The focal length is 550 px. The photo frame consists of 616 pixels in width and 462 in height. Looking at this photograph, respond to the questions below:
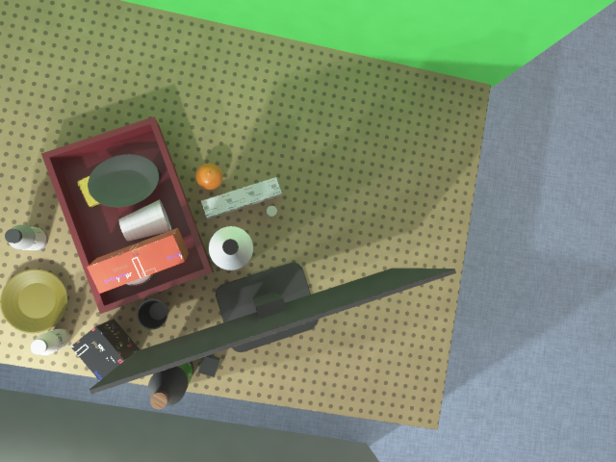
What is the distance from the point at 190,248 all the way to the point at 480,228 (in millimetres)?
1225

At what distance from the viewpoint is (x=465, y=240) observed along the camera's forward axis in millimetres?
1399

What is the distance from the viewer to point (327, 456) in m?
1.751

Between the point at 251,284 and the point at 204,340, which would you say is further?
the point at 251,284

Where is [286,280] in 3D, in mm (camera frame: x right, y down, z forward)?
(-53, 120, 1326)

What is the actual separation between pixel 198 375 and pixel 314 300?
15.74 inches

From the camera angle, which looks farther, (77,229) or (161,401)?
(77,229)

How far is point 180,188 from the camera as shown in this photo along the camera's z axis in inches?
49.01

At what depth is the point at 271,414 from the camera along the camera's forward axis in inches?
76.75

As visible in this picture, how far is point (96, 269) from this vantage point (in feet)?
3.846

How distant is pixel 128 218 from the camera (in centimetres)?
123.5

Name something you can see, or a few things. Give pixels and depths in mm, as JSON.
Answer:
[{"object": "bottle", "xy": [50, 342], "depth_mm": 1156}, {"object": "cube", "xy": [209, 365], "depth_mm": 1262}, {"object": "box", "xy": [104, 347], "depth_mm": 1120}, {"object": "plate", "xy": [122, 180], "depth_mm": 1253}]

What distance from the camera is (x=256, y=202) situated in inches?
51.90

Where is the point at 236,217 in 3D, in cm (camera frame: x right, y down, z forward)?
(-17.5, -3.4, 133.1)

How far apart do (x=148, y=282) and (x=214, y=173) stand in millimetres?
301

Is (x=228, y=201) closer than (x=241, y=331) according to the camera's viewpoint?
No

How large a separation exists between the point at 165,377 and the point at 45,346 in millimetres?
271

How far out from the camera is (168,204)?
1310mm
